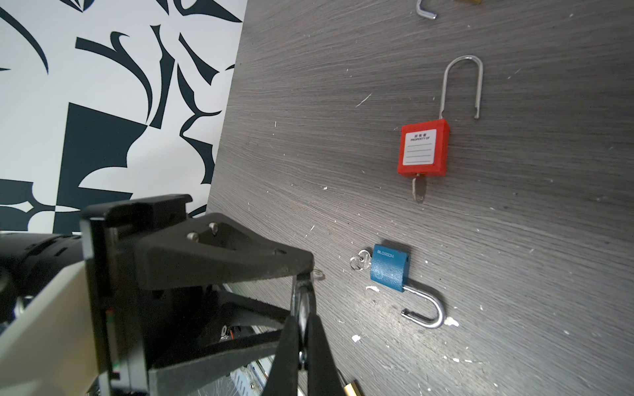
If y grows downward from the top of the photo, does the red padlock at column 423, row 151 have a bigger y than the blue padlock at column 389, row 267?
No.
Reading the image line by line, starting at the top like a page of text, which of the blue padlock at column 389, row 267 or the red padlock at column 423, row 151 comes earlier?
The red padlock.
Nudging the red padlock at column 423, row 151 sideways with fingers on its right side in the camera's view: toward the gripper or away from the gripper?
Toward the gripper.
Which side edge of the image, left or right, would the red padlock at column 423, row 151 reach if pushed sideways along the longest route out?
Left.
